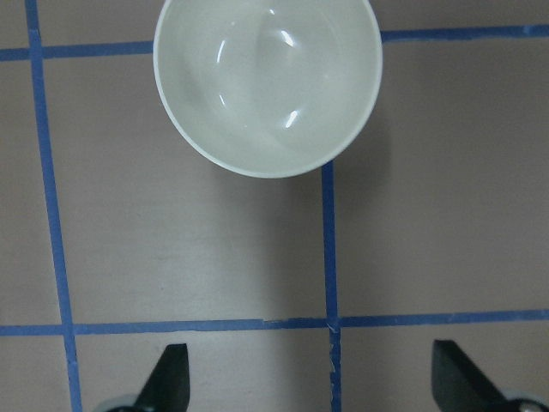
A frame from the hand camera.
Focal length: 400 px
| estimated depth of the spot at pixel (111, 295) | 356 mm |
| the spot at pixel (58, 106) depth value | 334 mm |
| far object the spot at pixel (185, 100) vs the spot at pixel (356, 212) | The spot at pixel (356, 212) |
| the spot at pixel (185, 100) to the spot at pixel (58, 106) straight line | 130 mm |
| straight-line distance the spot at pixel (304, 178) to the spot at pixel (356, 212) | 54 mm |
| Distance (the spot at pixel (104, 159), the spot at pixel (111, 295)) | 121 mm |
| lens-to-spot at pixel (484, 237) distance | 346 mm |
